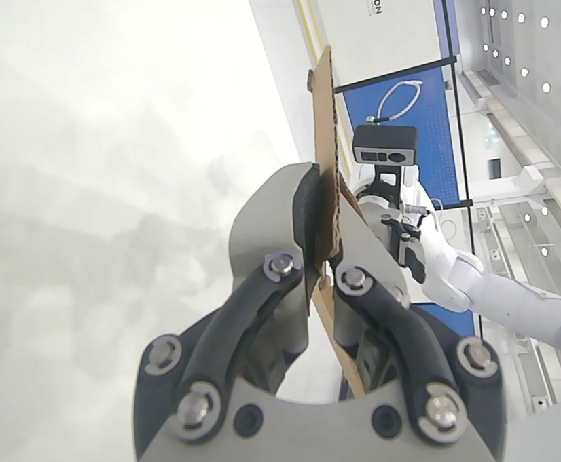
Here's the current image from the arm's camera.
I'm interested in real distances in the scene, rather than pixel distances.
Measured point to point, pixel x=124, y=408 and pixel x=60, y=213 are 17.7 cm apart.
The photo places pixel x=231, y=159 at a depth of 49.3 cm.
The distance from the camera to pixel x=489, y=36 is 557.2 cm.
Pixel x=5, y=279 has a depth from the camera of 23.5 cm.
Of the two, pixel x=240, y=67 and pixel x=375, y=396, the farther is pixel x=240, y=67.
